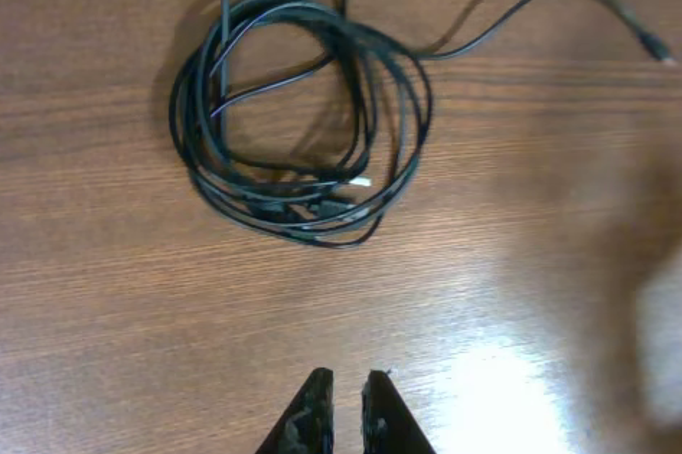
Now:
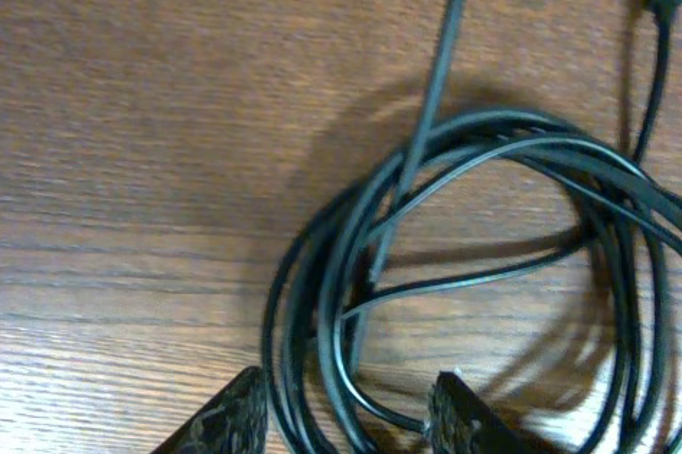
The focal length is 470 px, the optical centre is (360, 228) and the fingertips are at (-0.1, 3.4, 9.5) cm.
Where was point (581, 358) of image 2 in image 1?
[343, 122]
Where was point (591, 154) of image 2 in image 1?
[318, 12]
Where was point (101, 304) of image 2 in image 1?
[72, 140]
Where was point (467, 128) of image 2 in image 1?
[250, 6]
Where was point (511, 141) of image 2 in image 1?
[274, 8]
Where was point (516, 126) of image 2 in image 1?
[276, 2]
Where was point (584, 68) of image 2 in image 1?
out of view
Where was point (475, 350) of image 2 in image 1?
[287, 127]
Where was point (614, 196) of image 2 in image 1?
[337, 33]
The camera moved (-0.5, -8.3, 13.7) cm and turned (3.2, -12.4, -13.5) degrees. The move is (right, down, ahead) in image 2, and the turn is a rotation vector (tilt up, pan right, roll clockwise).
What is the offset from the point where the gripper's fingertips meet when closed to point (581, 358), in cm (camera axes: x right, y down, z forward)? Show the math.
Same point in image 1: (343, 122)
Lens distortion: small
Without the rotation = (343, 122) rotated by (-3.2, 12.4, 13.5) degrees = (467, 158)
Shift in y = 158 - 358 = -200 px
Pixels from centre = 158 - 228 = -70 px
Depth = (focal length * move down - pixels from centre * move ahead) / shift = (470 * (-8.3) - (-70) * 13.7) / (-200) = (-3901 - (-959)) / (-200) = -2942 / (-200) = 14.7 cm
Right of the camera = (x - centre x) * depth / focal length = (581 - 360) * 14.7 / 470 = 6.9 cm
Down from the camera = (y - centre y) * depth / focal length = (358 - 228) * 14.7 / 470 = 4.1 cm
From the fingertips = (right, down, depth) - fingertips = (6.9, 4.1, 14.7) - (-0.1, 3.4, 9.5) = (7.0, 0.7, 5.2) cm
Between the fingers? no
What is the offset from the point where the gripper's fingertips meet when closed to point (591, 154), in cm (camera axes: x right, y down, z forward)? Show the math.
Same point in image 1: (318, 12)
Lens distortion: small
Without the rotation = (318, 12) rotated by (-3.2, 12.4, 13.5) degrees = (467, 48)
Shift in x = 467 - 591 = -124 px
Pixels from centre = 467 - 360 = 107 px
Depth = (focal length * move right - pixels from centre * move ahead) / shift = (470 * (-0.5) - 107 * 13.7) / (-124) = (-235 - 1465.9) / (-124) = -1700.9 / (-124) = 13.7 cm
Right of the camera = (x - centre x) * depth / focal length = (591 - 360) * 13.7 / 470 = 6.7 cm
Down from the camera = (y - centre y) * depth / focal length = (154 - 228) * 13.7 / 470 = -2.2 cm
From the fingertips = (right, down, depth) - fingertips = (6.7, -2.2, 13.7) - (-0.1, 3.4, 9.5) = (6.8, -5.6, 4.2) cm
Between the fingers? no
